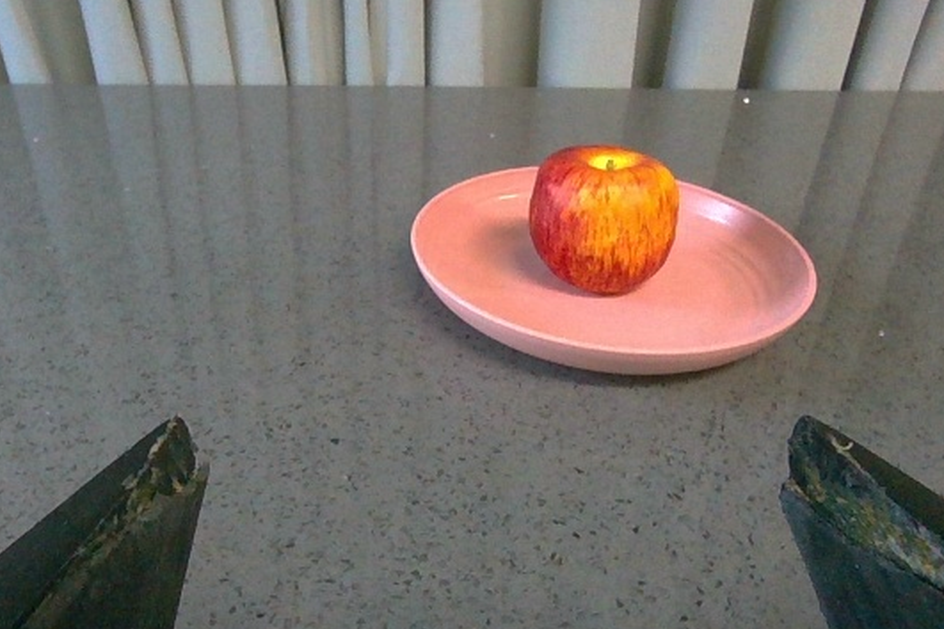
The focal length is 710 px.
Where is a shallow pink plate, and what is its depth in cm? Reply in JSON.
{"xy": [733, 285], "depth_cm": 35.5}
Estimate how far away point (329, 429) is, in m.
0.273
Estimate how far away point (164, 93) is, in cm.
69.9
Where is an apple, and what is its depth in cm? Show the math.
Position in the image: (603, 201)
Opposite edges: (531, 204), (674, 233)
Span in the image = sqrt((674 - 531)^2 + (233 - 204)^2) = 146 px
Actual span ≈ 6.8 cm
Depth = focal length * actual span / span in the image = 710 * 6.8 / 146 = 33.1 cm
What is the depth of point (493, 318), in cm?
29.3
